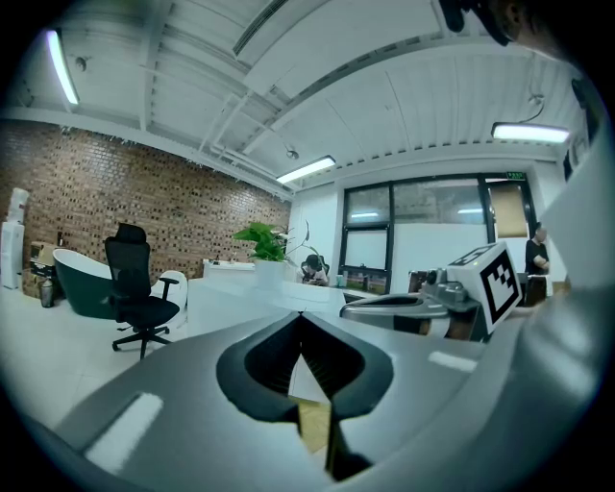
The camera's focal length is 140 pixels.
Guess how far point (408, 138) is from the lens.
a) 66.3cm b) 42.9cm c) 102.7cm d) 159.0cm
d) 159.0cm
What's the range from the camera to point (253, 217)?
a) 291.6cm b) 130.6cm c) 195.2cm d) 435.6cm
a) 291.6cm
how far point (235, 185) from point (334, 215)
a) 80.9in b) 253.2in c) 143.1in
a) 80.9in
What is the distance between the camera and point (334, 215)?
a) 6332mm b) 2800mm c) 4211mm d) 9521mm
b) 2800mm
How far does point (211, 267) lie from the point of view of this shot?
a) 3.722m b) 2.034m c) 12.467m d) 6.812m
b) 2.034m
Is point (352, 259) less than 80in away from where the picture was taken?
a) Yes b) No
b) No
